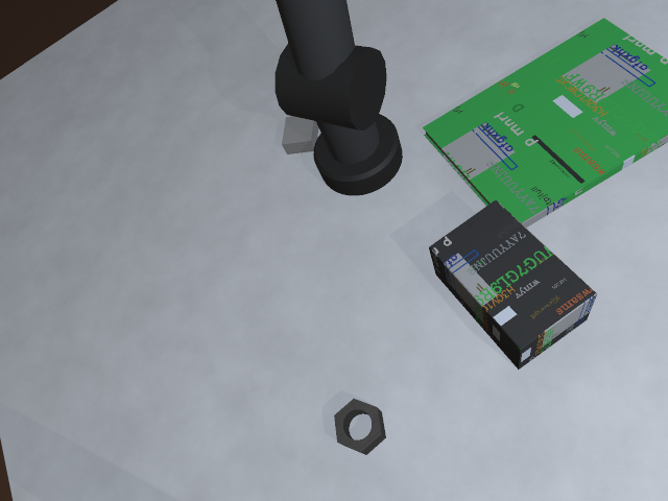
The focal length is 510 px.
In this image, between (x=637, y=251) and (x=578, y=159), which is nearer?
(x=637, y=251)

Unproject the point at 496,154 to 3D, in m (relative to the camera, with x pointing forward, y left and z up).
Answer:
(0.525, -0.167, 0.098)

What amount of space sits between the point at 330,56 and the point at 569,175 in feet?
0.83

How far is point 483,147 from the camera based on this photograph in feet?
1.75

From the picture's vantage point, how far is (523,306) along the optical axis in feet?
1.31

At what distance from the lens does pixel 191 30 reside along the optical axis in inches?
31.64

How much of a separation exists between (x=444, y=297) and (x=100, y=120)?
22.88 inches

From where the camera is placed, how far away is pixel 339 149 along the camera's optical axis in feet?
1.73

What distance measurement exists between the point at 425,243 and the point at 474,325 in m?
0.10

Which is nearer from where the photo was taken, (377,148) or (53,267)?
(377,148)

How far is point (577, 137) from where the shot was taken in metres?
0.51

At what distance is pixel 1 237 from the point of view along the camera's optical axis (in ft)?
2.30

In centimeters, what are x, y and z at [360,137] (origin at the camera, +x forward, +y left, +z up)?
(51.4, -2.7, 11.4)

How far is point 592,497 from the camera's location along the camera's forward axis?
0.38m

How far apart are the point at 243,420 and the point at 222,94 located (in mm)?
446

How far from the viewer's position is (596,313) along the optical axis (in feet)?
1.44

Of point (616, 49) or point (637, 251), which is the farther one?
point (616, 49)
